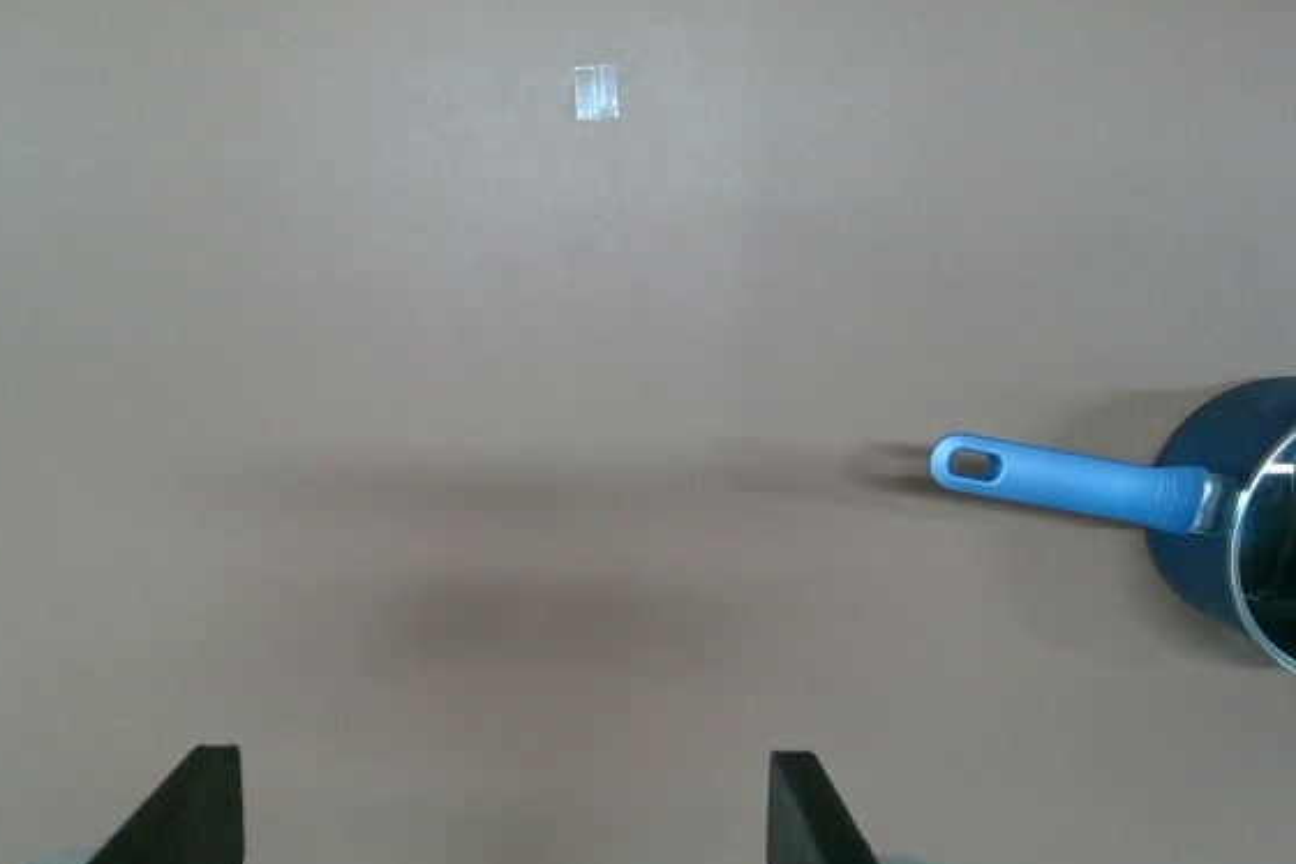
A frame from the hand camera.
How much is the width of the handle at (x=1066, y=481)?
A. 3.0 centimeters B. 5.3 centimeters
A. 3.0 centimeters
